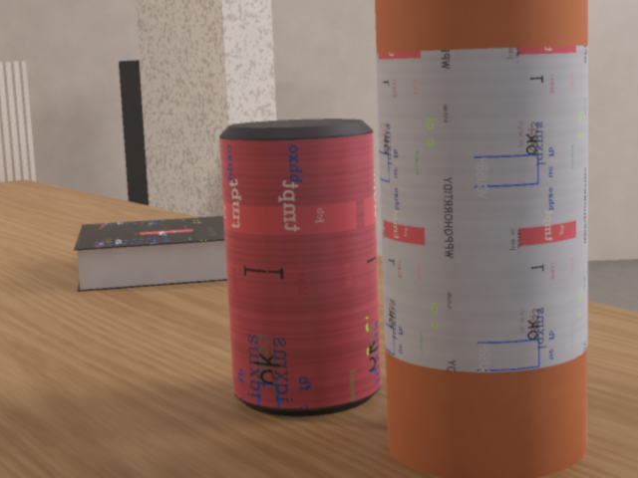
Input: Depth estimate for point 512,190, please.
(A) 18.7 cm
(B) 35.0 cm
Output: B
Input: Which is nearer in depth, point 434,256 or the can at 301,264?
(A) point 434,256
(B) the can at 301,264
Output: A
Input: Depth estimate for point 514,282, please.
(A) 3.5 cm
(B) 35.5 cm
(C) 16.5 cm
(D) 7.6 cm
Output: B
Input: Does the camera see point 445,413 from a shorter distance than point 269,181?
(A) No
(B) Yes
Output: B
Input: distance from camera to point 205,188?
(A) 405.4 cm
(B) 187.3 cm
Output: B
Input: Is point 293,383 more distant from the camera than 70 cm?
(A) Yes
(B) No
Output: B
